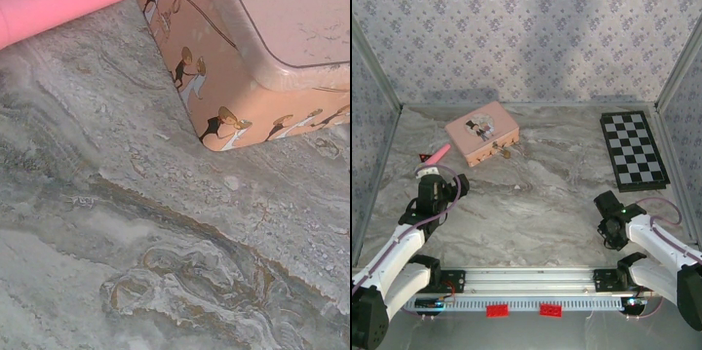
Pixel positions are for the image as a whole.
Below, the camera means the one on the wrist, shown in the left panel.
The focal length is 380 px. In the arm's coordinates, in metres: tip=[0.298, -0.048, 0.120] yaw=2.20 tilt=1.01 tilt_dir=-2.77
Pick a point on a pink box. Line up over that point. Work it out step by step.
Pink box: at (303, 33)
Spot straight below the gripper: (79, 347)
Gap right in the picture ≈ 0.084 m
Gap up in the picture ≈ 0.144 m
Picture right, in the arm's axes = (cos(yaw), sin(yaw)) = (cos(2.20), sin(2.20)) = (-0.589, 0.808)
Picture up, in the arm's axes = (-sin(yaw), cos(yaw)) = (-0.808, -0.589)
Move = gap right * picture right + gap up * picture up = 0.084 * (-0.589, 0.808) + 0.144 * (-0.808, -0.589) = (-0.166, -0.017) m
New position = tip + move = (0.298, -0.048) + (-0.166, -0.017) = (0.132, -0.065) m
Distance to move = sqrt((-0.166)^2 + (-0.017)^2) = 0.167 m
Lined up before moving (within 0.02 m)? 0.167 >= 0.02, so no
